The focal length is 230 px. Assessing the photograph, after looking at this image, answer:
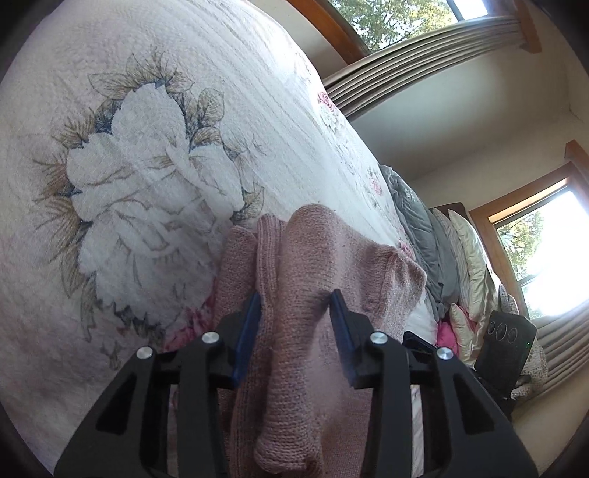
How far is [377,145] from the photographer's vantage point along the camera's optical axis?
5.459ft

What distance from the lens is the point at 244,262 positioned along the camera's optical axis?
14.0 centimetres

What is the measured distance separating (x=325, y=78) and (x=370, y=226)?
1.239 metres

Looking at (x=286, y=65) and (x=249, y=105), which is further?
(x=286, y=65)

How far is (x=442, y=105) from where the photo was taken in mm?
1260

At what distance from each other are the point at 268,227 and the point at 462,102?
2039 mm

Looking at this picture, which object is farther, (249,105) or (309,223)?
(249,105)

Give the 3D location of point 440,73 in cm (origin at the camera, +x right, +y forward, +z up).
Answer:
(102.5, 102.0, 120.7)

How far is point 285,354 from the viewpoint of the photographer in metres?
0.101

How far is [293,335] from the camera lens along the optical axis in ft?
0.353

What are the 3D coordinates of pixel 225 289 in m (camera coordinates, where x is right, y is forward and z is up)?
(-0.043, 0.130, -0.028)

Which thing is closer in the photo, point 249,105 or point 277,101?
point 249,105

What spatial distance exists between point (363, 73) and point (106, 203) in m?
1.590

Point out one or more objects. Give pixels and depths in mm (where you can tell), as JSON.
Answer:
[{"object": "bed", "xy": [129, 165], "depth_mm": 95}, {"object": "sunlit window", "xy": [544, 257]}, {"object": "small pink sweater", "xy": [305, 265], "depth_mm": 131}]

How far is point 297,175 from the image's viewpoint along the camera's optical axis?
0.260 metres

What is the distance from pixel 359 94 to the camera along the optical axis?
4.135ft

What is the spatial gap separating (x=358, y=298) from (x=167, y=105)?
0.194 metres

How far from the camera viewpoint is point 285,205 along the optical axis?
0.220 meters
